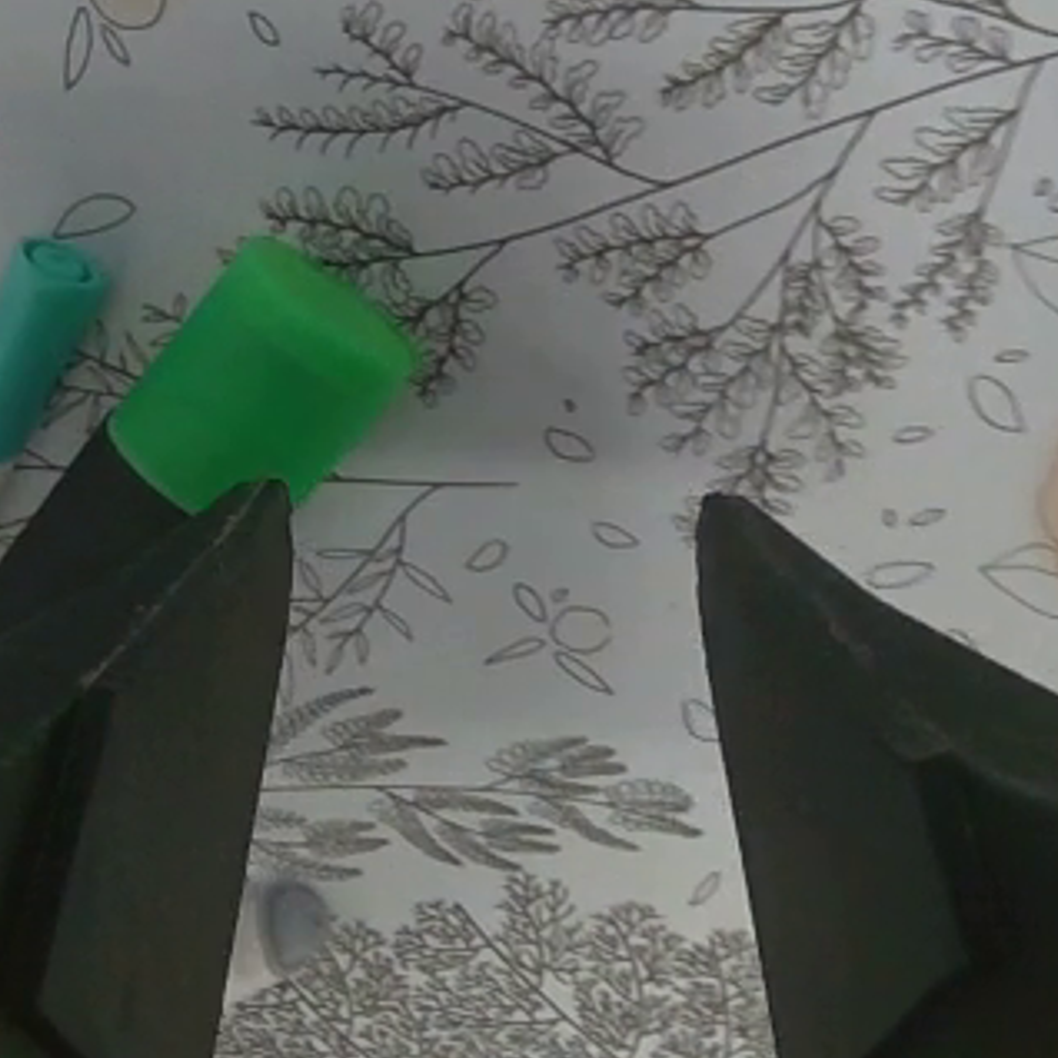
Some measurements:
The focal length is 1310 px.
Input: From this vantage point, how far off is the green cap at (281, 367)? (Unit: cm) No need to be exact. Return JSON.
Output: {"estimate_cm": 16}
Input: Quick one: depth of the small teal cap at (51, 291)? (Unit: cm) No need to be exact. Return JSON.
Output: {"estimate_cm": 16}
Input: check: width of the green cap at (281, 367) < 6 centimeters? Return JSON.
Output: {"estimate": true}
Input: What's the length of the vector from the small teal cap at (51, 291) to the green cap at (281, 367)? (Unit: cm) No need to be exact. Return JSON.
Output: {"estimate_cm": 3}
